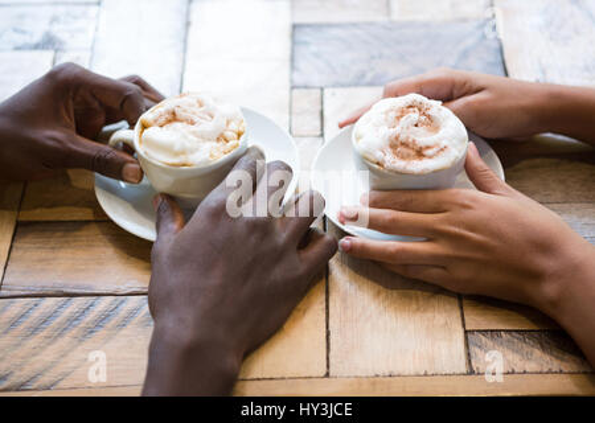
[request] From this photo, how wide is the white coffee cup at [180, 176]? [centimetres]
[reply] About 9.1 cm
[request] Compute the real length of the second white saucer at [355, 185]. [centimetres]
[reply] About 15.7 cm
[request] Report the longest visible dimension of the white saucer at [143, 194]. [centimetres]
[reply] About 16.2 cm
